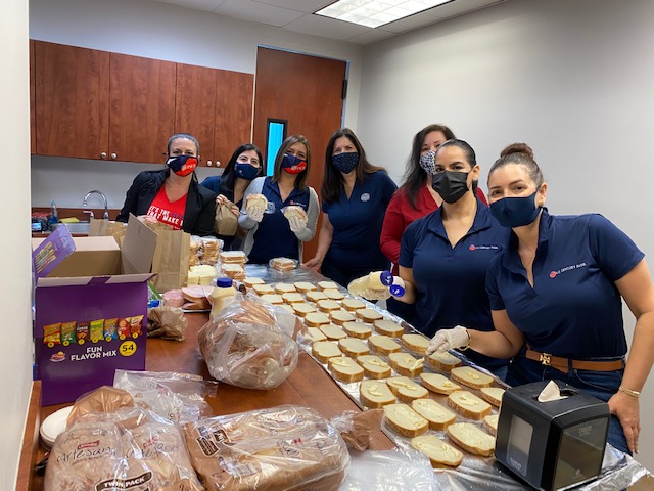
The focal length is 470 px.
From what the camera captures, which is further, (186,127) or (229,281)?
(186,127)

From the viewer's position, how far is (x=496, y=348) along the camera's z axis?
1.74 meters

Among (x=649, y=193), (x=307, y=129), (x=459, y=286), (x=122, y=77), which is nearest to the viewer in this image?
(x=459, y=286)

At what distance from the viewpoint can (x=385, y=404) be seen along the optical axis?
4.25 feet

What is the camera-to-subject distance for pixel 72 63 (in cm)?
375

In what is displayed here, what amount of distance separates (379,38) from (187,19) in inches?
77.9

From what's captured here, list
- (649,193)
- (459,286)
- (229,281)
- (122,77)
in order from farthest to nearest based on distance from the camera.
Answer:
(122,77) > (649,193) > (459,286) > (229,281)

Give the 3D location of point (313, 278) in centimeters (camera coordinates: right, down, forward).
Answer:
(-8, 19, 269)

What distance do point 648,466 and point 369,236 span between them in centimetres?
220

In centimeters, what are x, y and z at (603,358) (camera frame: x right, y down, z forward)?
(95, 39, 161)

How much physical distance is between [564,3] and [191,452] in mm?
3725

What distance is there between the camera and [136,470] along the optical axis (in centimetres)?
71

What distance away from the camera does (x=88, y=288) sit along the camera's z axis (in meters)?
1.04

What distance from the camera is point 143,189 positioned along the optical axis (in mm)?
2762

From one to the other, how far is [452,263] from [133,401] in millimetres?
1410

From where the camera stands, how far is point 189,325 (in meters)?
1.69

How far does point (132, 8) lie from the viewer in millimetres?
4188

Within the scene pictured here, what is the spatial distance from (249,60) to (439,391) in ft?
13.9

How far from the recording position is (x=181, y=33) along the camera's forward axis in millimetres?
4418

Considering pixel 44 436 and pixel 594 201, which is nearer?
pixel 44 436

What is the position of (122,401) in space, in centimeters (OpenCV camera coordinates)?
(-41, 31, 94)

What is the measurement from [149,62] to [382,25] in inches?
86.4

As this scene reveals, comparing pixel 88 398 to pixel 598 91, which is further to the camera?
pixel 598 91
